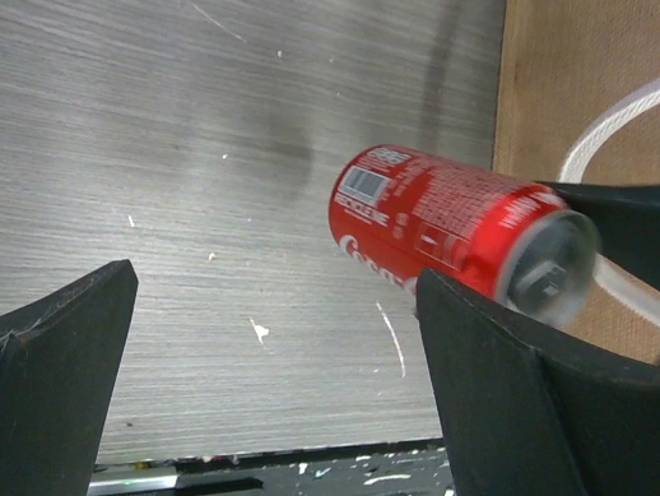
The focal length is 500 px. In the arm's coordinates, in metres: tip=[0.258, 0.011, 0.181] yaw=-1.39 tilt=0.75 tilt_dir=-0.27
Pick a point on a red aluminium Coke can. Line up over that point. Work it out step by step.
Red aluminium Coke can: pixel (410, 211)
Going straight down, the gripper lands at: (170, 186)
Error right in the picture ≈ 0.077 m
Error up in the picture ≈ 0.005 m, after correcting for the viewing angle (in raw pixels, the point is below the landing spot)
Picture right, in the arm's axes = (cos(yaw), sin(yaw)) = (cos(-1.39), sin(-1.39)) = (0.180, -0.984)
Picture up, in the arm's axes = (-sin(yaw), cos(yaw)) = (0.984, 0.180)
Move = error right × picture right + error up × picture up = 0.077 × (0.180, -0.984) + 0.005 × (0.984, 0.180) = (0.019, -0.075) m
Goal = tip + move = (0.258, 0.011) + (0.019, -0.075) = (0.277, -0.064) m
Distance to move = √(0.019² + (-0.075)²) = 0.077 m
Lined up before moving (within 0.02 m)? 0.077 ≥ 0.02, so no
